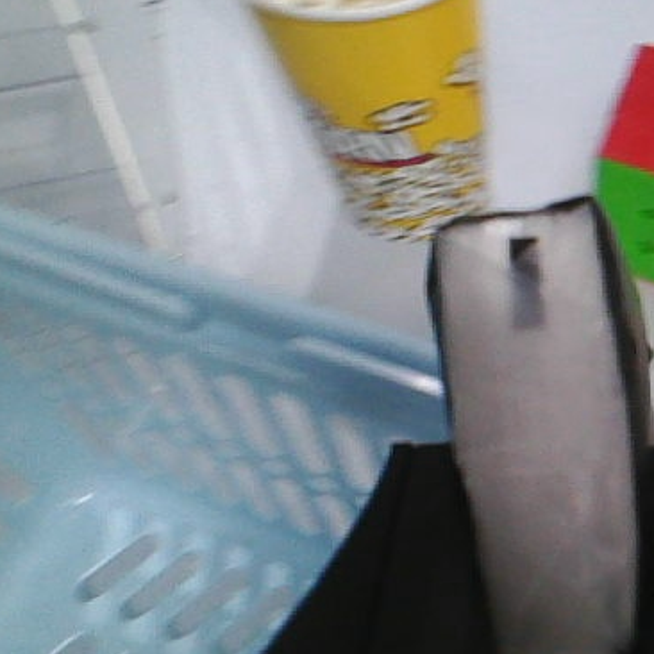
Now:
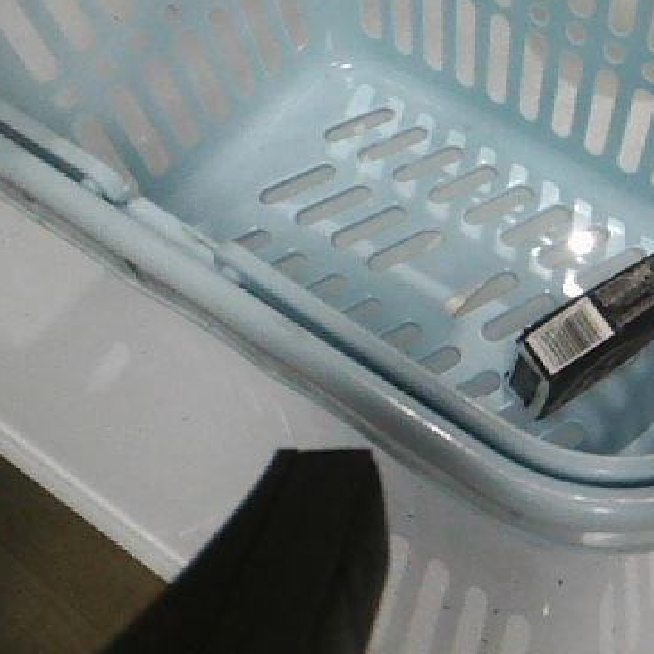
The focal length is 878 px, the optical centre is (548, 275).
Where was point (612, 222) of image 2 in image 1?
hidden
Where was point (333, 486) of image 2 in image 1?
on the gripper
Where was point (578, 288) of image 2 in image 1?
out of view
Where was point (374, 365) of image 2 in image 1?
out of view
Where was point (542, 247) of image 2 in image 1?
out of view
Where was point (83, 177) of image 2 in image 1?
out of view
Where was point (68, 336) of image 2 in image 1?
out of view
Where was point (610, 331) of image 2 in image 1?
out of view
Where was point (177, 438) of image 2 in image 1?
out of view
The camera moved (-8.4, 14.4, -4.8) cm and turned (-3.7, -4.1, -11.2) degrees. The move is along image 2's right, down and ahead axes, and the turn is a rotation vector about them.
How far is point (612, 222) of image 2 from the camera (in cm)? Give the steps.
Same point in image 1: hidden, so can't triangulate
Estimated depth ≈ 43.3 cm
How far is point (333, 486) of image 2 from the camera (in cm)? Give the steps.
Same point in image 1: it moves with the camera, so can't triangulate
Estimated depth ≈ 10.3 cm
